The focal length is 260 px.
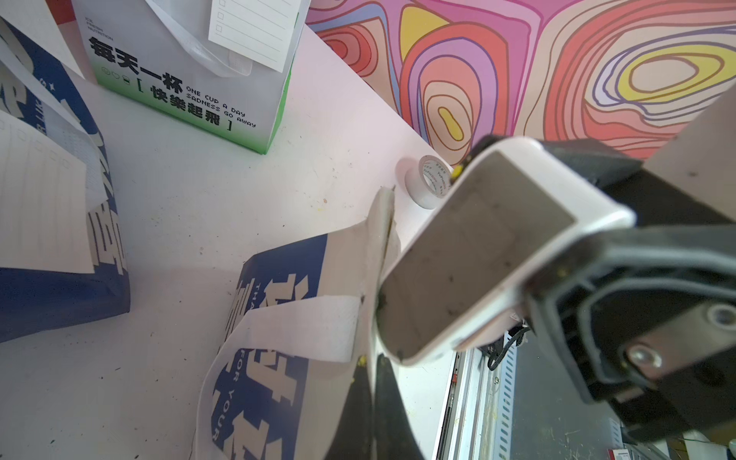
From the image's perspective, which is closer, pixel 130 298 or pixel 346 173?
pixel 130 298

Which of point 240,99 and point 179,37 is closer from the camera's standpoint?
point 179,37

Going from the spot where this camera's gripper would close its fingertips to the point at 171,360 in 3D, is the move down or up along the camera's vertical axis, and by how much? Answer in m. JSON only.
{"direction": "down", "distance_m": 0.078}

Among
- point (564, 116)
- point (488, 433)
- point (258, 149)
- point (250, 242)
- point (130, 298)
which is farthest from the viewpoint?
point (564, 116)

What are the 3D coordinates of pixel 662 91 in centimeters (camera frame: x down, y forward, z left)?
(-21.9, 44.5, -50.8)

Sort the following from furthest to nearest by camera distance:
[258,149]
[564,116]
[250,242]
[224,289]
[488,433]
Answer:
[564,116] > [488,433] > [258,149] > [250,242] > [224,289]

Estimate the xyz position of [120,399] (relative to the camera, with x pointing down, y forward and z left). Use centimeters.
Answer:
(14.9, 23.6, 22.9)

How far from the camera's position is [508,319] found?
0.073 meters

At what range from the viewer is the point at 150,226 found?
29.4 cm

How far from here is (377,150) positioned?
1.739 feet

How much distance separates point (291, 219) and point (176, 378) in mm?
212

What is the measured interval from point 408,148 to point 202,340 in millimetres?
497

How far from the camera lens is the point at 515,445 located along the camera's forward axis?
0.439 metres

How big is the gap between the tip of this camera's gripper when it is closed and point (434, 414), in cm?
37.7

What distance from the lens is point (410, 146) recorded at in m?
0.594

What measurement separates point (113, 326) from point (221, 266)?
10.5 centimetres

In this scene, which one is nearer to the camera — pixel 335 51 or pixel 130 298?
pixel 130 298

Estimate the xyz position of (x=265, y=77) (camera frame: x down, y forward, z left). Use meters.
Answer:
(-0.159, 0.292, 0.119)

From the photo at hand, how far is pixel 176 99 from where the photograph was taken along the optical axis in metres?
0.321

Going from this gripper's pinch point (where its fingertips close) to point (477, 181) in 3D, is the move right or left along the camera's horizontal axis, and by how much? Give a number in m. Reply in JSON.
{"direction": "right", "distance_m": 0.026}

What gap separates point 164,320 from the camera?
0.890 feet

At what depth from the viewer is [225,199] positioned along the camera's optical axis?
34.6 centimetres

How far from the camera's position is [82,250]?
0.520ft

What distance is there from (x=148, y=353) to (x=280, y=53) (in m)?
0.317

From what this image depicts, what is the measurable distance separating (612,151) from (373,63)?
24.66 inches

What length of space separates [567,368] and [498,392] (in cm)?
49.0

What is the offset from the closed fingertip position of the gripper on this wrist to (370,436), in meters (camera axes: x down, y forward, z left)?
(-0.002, -0.032, 0.000)
